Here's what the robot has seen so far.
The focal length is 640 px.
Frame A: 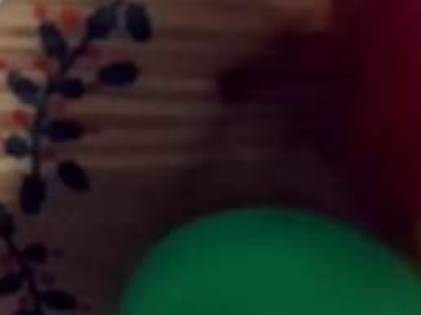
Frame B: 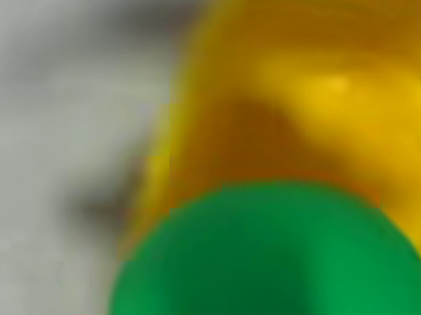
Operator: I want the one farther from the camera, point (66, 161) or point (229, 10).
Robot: point (66, 161)
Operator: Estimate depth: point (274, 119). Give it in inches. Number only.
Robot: 13.0
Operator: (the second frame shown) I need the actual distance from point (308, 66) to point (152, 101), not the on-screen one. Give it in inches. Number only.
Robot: 3.2
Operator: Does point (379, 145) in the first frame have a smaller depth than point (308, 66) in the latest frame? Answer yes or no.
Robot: Yes.
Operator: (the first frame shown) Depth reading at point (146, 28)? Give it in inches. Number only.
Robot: 4.7
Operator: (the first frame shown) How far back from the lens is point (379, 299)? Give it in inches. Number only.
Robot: 3.8
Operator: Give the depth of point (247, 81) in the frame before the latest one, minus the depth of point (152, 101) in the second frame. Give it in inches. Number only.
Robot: -8.1
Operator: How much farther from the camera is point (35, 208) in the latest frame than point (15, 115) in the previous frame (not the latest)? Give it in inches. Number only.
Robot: 8.0
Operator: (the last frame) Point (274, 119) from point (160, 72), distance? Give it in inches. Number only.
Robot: 2.5
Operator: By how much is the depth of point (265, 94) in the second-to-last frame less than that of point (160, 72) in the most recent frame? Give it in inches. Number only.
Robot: 8.1
